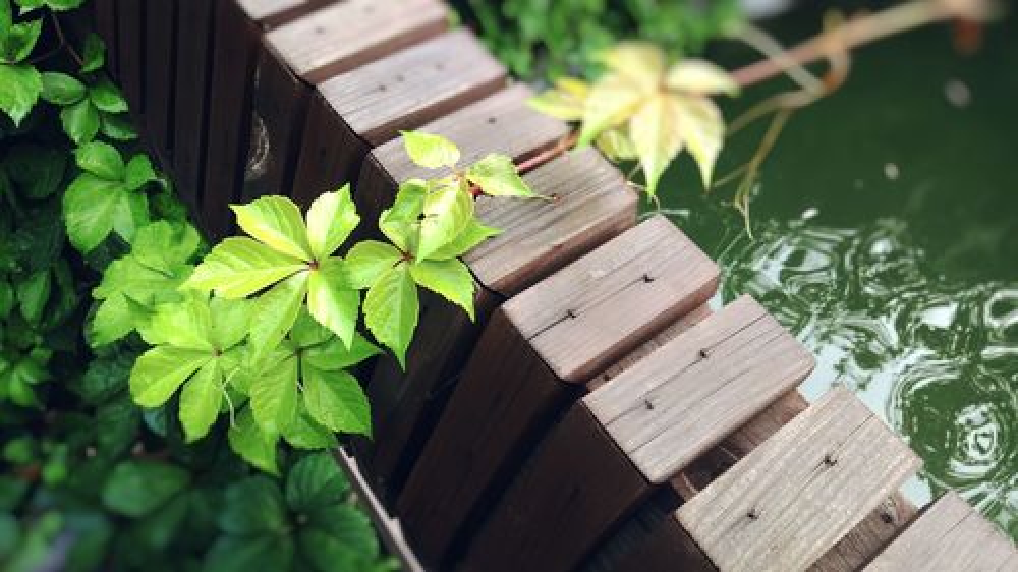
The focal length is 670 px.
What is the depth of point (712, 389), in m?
0.296
